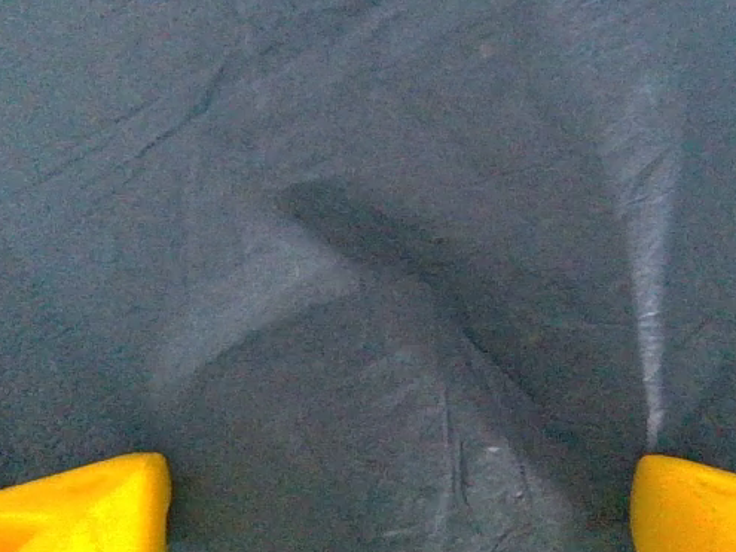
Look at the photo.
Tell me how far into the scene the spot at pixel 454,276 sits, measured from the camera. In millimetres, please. 79 millimeters.
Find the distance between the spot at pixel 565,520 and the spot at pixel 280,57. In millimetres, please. 75 millimeters.
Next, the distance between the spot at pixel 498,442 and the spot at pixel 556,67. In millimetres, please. 51 millimeters.
